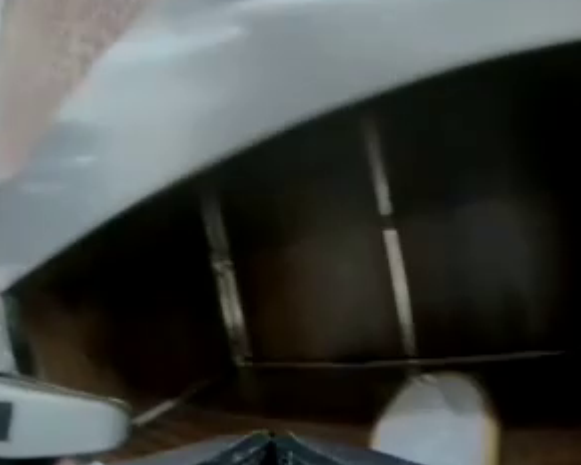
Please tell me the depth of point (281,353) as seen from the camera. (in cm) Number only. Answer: 58.6
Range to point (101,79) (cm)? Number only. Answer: 12.8
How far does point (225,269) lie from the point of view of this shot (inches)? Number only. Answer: 25.4
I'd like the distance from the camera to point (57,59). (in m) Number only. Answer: 1.331
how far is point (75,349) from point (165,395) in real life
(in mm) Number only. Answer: 182
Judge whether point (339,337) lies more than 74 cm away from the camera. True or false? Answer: False.
